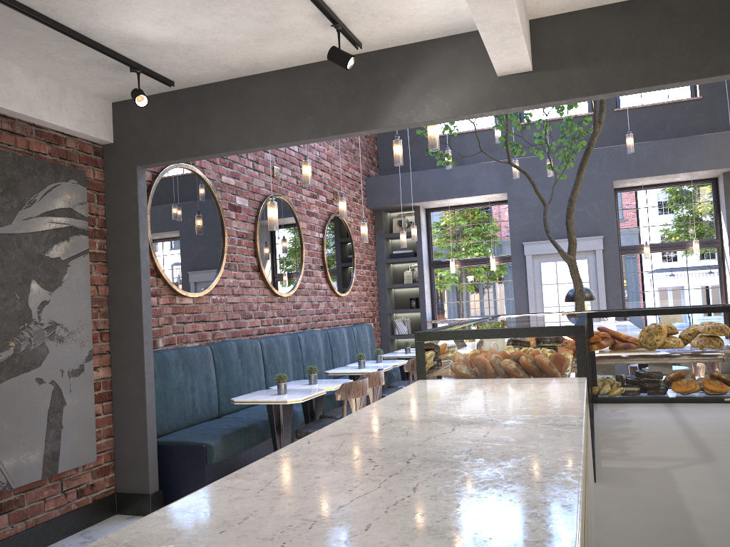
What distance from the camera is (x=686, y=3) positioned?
3.39 meters

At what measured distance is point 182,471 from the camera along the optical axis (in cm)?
460

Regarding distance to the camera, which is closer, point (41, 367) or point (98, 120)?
point (41, 367)

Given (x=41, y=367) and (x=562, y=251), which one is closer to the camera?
(x=41, y=367)

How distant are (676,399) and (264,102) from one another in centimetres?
304

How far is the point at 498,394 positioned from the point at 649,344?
1.80 m

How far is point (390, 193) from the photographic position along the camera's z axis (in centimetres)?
1018

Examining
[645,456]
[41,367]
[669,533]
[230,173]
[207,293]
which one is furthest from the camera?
[230,173]

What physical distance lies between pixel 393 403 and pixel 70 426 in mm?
3382

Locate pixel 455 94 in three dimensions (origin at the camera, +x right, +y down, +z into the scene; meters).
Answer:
(0.55, -1.11, 3.80)

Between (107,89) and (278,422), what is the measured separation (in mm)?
2712

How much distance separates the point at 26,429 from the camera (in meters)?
3.84

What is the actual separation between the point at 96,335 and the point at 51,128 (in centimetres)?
145

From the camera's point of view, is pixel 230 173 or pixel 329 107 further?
pixel 230 173

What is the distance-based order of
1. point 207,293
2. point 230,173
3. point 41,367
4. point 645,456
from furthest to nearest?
1. point 230,173
2. point 207,293
3. point 41,367
4. point 645,456

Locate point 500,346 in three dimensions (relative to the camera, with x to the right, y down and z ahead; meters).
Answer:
(0.41, 0.20, 1.91)

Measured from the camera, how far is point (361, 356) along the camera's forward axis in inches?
261

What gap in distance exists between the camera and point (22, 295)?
3883 millimetres

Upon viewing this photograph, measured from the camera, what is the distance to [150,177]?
5.19 metres

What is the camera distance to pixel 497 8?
112 inches

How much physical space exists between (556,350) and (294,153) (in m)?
6.39

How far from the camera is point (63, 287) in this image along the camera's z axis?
419cm

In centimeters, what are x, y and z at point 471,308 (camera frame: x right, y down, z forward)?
(176, 48, 1046)
